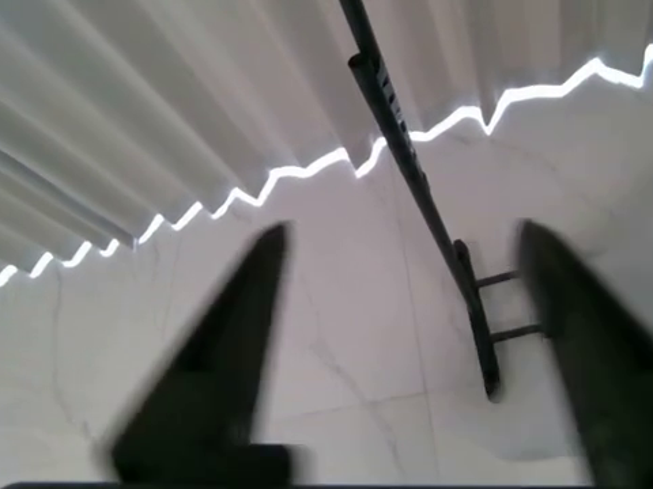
> Is point (166, 211) out past 0.8 m from the camera? (Y/N)
Y
> Estimate how far from the lens point (328, 86) is. Reply in plain English.
Roughly 1.26 m from the viewpoint.
> Q: distance between point (128, 310) and point (120, 117)? Reply in plain English.
Straight line: 0.62 m.
> Please tell me the depth of point (4, 438) as seen from the camera. Reply in plain English.
Close to 1.46 m.
